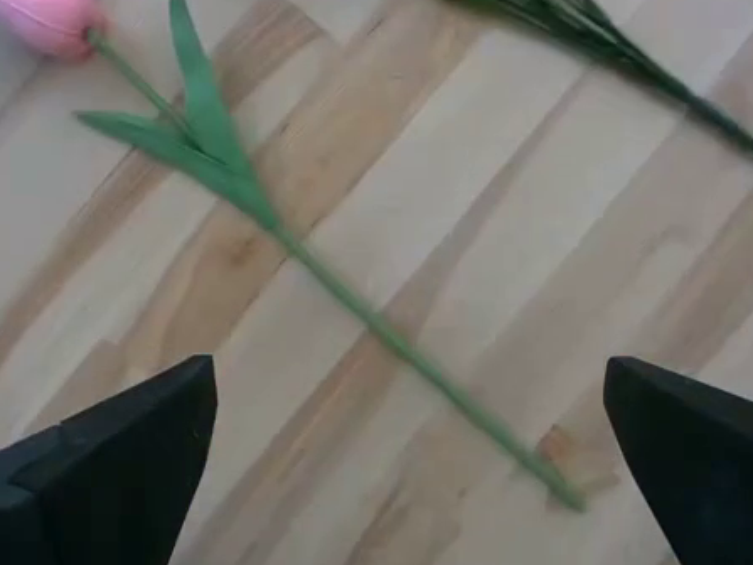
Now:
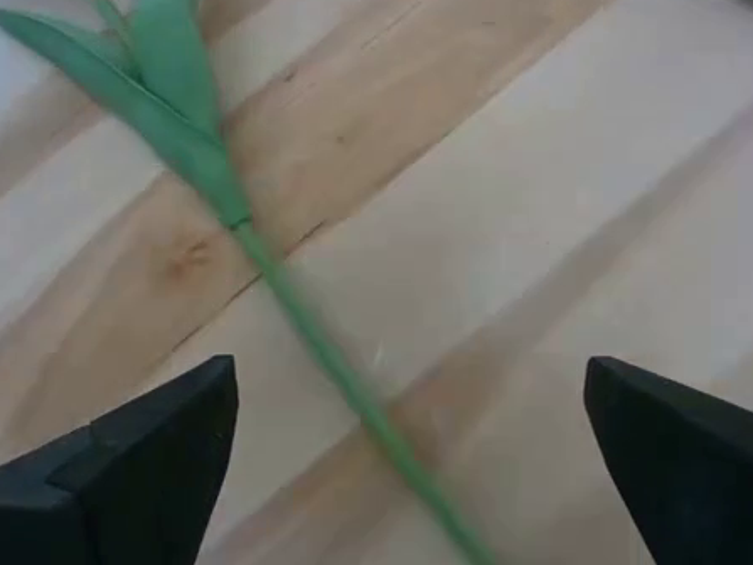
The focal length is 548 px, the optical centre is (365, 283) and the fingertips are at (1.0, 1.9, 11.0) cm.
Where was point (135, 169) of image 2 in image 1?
[199, 200]
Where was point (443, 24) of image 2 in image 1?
[371, 81]
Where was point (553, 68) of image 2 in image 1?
[440, 100]
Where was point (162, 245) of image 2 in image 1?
[226, 245]
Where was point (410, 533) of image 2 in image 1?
[404, 385]
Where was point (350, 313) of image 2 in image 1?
[348, 265]
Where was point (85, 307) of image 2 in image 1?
[185, 292]
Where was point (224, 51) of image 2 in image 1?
[240, 119]
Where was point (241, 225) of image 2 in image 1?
[274, 226]
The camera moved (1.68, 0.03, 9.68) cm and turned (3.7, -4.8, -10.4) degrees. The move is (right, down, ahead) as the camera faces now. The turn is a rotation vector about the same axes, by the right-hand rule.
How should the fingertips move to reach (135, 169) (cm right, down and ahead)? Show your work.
In image 1: (199, 200)
Lens distortion: small
With the camera's turn undone = (199, 200) rotated by (-3.7, 4.8, 10.4) degrees = (263, 213)
Disparity in x = 263 − 135 = 128 px
Pixels from centre = 263 − 365 = -102 px
Depth = (focal length × move right − pixels from centre × move ahead) ÷ disparity = (548 × 1.68 − (-102) × 9.68) ÷ 128 = (920.64 − (-987.36)) ÷ 128 = 1908 ÷ 128 = 14.9 cm
Right of the camera = (x − centre x) × depth ÷ focal length = (135 − 365) × 14.9 ÷ 548 = -6.3 cm
Down from the camera = (y − centre y) × depth ÷ focal length = (169 − 283) × 14.9 ÷ 548 = -3.1 cm
Offset = (right, down, depth) − fingertips = (-6.3, -3.1, 14.9) − (1.0, 1.9, 11.0) = (-7.3, -5.0, 3.9) cm
Is that point where the fingertips would close? no
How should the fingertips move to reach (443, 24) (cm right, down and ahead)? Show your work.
In image 1: (371, 81)
Lens distortion: small
With the camera's turn undone = (371, 81) rotated by (-3.7, 4.8, 10.4) degrees = (449, 127)
Disparity in y = 127 − 24 = 103 px
Pixels from centre = 127 − 283 = -156 px
Depth = (focal length × move down − pixels from centre × move ahead) ÷ disparity = (548 × 0.03 − (-156) × 9.68) ÷ 103 = (16.44 − (-1510.08)) ÷ 103 = 1526.52 ÷ 103 = 14.8 cm
Right of the camera = (x − centre x) × depth ÷ focal length = (443 − 365) × 14.8 ÷ 548 = 2.1 cm
Down from the camera = (y − centre y) × depth ÷ focal length = (24 − 283) × 14.8 ÷ 548 = -7.0 cm
Offset = (right, down, depth) − fingertips = (2.1, -7.0, 14.8) − (1.0, 1.9, 11.0) = (1.1, -8.9, 3.8) cm
Is that point where the fingertips would close? no
